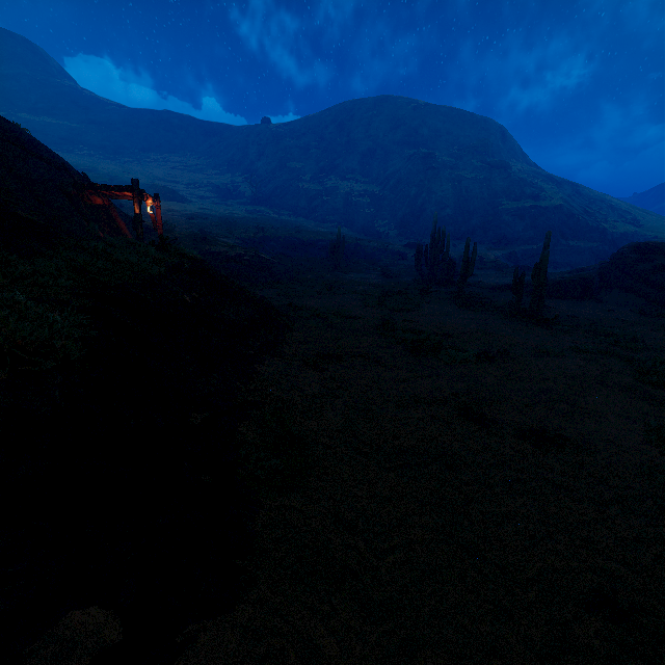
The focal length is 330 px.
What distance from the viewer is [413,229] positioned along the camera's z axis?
56906 mm

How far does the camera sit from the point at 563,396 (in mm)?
7496

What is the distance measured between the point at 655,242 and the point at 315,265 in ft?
86.7

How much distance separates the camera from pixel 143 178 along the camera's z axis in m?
69.3

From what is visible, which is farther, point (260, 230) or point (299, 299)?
point (260, 230)

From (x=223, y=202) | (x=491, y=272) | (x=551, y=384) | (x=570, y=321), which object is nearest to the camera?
(x=551, y=384)

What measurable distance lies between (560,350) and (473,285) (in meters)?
15.9

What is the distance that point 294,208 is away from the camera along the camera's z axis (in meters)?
67.2

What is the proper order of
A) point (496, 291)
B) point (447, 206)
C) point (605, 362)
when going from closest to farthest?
point (605, 362)
point (496, 291)
point (447, 206)

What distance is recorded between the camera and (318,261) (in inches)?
1459

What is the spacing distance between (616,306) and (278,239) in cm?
3036

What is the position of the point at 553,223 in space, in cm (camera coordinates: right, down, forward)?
(3360, -1652, 5059)

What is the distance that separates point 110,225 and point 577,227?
60.6 metres

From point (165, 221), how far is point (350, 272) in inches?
662

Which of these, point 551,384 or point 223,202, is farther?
point 223,202

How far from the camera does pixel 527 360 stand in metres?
9.79

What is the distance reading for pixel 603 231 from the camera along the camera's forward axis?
50.1 meters

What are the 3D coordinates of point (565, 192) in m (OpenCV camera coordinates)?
(45.08, -27.01, 64.25)

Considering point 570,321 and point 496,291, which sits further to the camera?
point 496,291

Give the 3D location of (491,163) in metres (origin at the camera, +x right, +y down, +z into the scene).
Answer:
(31.54, -33.39, 65.75)

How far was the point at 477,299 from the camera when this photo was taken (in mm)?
19859

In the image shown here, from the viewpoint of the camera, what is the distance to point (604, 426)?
6266 mm

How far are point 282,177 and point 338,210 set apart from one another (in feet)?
72.5
